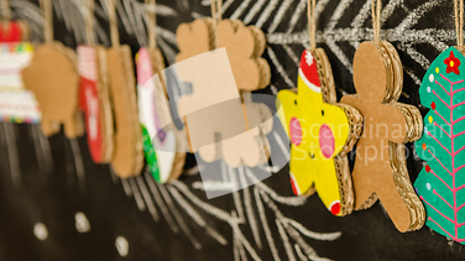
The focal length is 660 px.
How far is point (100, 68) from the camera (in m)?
0.74
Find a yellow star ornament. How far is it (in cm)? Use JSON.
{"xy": [319, 134], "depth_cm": 55.9}
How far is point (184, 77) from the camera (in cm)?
67.2
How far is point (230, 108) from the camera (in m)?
0.64
